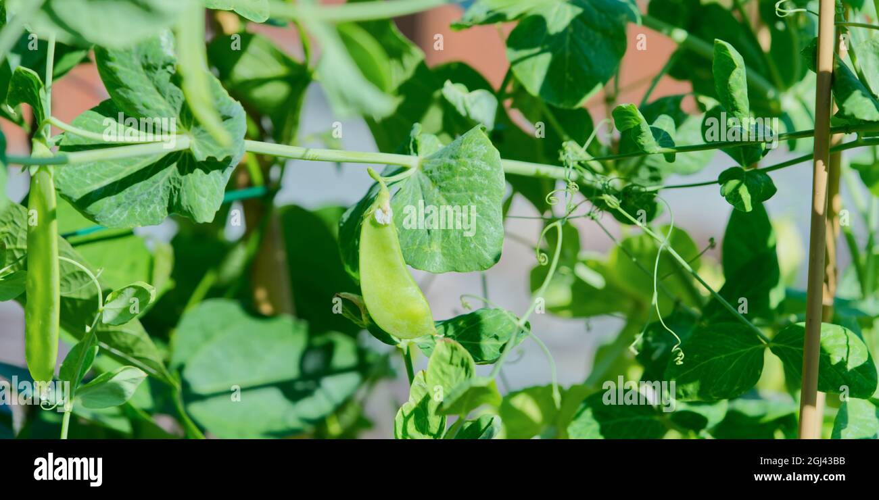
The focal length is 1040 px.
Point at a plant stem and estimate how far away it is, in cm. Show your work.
Location: (330, 155)
Edge pixels: (245, 146), (420, 161)
Size in the image = √((420 - 245)² + (161 - 146)²) = 176 px
True size ≈ 5.2 cm
Distance = focal length × true size / size in the image = 1040 × 5.2 / 176 = 30.7 cm
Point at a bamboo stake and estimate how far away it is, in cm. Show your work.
Location: (834, 230)
Edge pixels: (819, 433), (840, 32)
Size in the image = √((840 - 819)² + (433 - 32)²) = 402 px
True size ≈ 14.5 cm
Distance = focal length × true size / size in the image = 1040 × 14.5 / 402 = 37.5 cm
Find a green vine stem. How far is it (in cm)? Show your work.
Location: (690, 271)
Edge pixels: (604, 195), (769, 342)
Size in the image = √((769 - 604)² + (342 - 195)²) = 221 px
True size ≈ 6.7 cm
Distance = focal length × true size / size in the image = 1040 × 6.7 / 221 = 31.5 cm
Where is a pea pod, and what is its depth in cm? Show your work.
Location: (42, 278)
Edge pixels: (35, 142), (40, 380)
Size in the image = √((40 - 35)² + (380 - 142)²) = 238 px
True size ≈ 6.6 cm
Distance = focal length × true size / size in the image = 1040 × 6.6 / 238 = 28.8 cm
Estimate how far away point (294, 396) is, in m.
0.443
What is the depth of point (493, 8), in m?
0.372
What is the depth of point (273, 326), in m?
0.458
